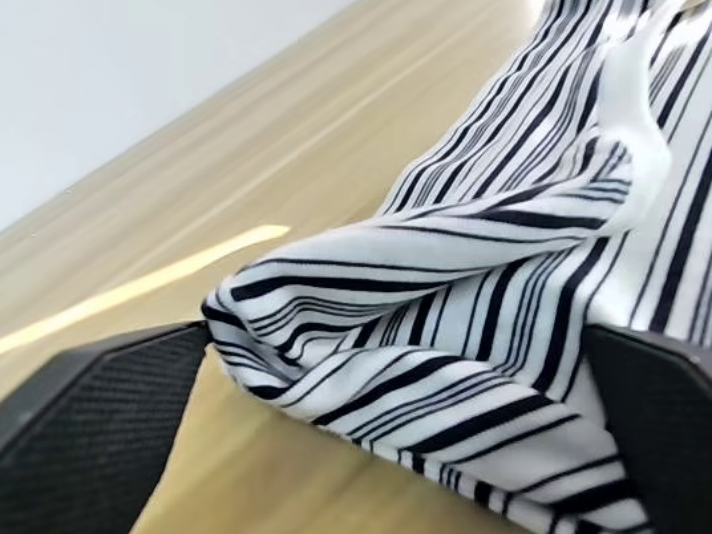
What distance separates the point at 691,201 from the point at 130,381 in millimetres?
154

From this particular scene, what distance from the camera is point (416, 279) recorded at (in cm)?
11.8

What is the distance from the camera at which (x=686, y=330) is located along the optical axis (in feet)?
0.28

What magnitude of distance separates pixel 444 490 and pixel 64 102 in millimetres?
578

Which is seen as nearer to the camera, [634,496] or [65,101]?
[634,496]

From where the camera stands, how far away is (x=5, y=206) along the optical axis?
0.49 metres

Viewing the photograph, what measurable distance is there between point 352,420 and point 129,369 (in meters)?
0.06

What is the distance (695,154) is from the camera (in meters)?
0.13

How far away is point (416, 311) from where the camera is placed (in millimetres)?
124

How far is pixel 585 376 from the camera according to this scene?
0.270 feet

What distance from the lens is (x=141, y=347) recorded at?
7.5 centimetres

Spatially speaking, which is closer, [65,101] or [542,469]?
[542,469]

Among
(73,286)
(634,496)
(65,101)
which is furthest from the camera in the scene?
(65,101)

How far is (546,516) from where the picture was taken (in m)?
0.08

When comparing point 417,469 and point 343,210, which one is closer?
point 417,469

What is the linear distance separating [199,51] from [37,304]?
39.3cm

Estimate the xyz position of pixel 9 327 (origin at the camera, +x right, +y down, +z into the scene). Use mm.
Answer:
(-230, 41, 286)

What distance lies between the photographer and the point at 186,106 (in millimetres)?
557

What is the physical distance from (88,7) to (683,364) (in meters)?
0.62

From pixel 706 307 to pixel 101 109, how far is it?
1.970 ft

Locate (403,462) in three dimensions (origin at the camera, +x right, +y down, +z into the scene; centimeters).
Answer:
(1.2, 5.1, 10.2)

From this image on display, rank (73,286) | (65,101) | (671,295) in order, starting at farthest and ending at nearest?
(65,101) → (73,286) → (671,295)

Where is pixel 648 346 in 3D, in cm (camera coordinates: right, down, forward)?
(5.2, 1.4, 6.7)
